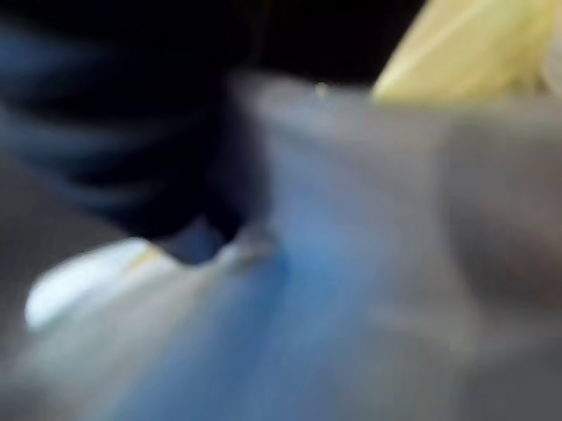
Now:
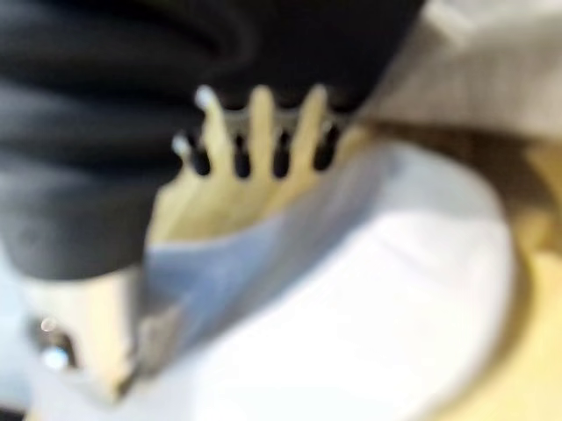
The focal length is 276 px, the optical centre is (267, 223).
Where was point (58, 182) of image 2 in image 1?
moved
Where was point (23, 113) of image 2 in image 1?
moved
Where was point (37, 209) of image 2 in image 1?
moved
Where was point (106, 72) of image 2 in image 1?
on the gripper
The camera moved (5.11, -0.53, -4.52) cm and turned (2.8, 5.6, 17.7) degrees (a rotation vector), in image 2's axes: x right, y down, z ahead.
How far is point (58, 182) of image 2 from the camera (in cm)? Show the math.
Same point in image 1: it moved, so can't triangulate
Depth ≈ 5.2 cm
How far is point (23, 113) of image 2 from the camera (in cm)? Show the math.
Same point in image 1: it moved, so can't triangulate
Depth ≈ 4.5 cm
